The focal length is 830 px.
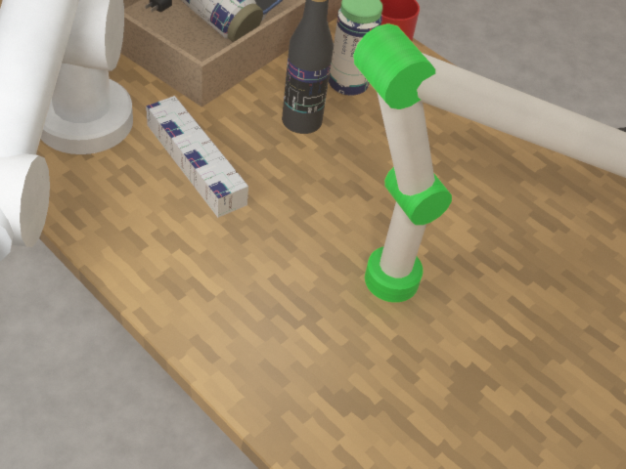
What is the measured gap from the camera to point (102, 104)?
1123mm

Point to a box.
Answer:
[197, 156]

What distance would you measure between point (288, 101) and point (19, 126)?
40.2cm

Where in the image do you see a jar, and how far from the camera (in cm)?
[345, 43], 119.9 cm

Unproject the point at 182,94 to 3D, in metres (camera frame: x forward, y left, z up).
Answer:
(1.237, 0.194, 0.209)

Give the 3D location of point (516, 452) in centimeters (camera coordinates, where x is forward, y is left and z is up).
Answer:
(91.6, -22.3, -23.9)

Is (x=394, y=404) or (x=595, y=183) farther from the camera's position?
(x=595, y=183)

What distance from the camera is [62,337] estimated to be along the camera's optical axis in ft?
6.492

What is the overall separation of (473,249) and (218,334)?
359 millimetres

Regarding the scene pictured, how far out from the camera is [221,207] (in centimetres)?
107.7

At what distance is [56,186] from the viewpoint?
109.4 cm

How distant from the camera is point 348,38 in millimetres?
1190

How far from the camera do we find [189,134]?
1.128 meters

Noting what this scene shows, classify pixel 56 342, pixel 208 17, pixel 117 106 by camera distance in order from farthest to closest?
pixel 56 342 > pixel 208 17 > pixel 117 106

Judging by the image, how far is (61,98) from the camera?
1096 millimetres

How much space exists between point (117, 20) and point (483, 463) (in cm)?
69.7

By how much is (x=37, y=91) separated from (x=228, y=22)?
415 millimetres

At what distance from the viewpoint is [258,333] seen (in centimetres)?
98.0
